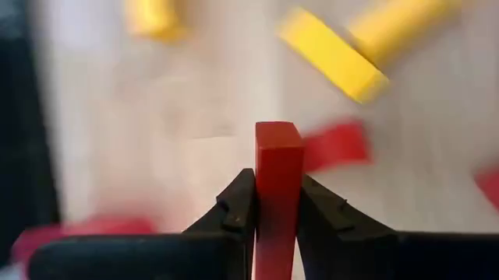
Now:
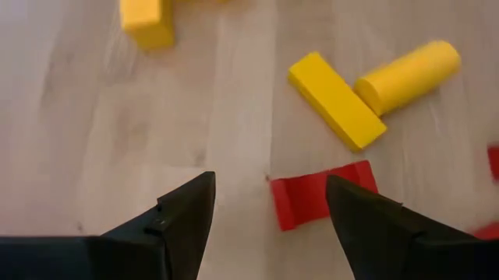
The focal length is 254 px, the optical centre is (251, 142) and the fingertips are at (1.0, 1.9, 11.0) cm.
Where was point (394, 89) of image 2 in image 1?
[384, 35]
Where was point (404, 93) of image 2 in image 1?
[396, 36]
